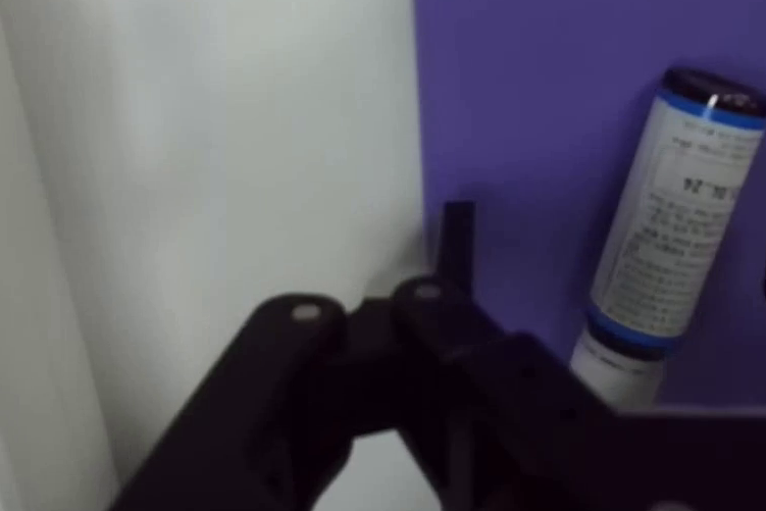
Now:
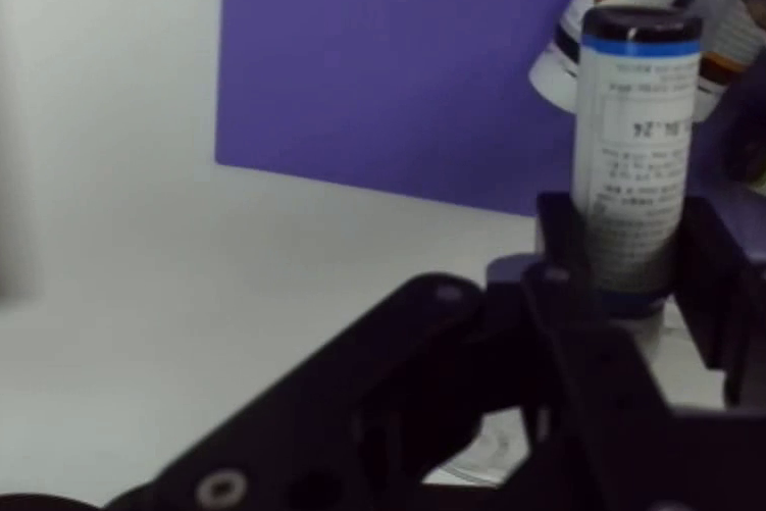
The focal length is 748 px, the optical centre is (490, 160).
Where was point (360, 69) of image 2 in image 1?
hidden
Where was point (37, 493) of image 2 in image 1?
out of view
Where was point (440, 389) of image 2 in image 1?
on the gripper
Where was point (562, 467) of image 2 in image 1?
on the gripper
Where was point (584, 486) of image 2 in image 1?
on the gripper
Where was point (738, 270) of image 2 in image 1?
on the gripper
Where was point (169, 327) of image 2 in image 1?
out of view
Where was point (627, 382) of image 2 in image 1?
on the gripper
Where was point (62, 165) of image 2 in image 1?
out of view
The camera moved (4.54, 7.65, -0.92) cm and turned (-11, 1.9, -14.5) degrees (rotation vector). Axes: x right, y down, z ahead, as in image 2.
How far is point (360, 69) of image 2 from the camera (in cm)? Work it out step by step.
Match in image 1: hidden, so can't triangulate
Depth ≈ 23.3 cm
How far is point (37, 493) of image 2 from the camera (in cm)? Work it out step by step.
Match in image 1: out of view, so can't triangulate
Depth ≈ 33.7 cm
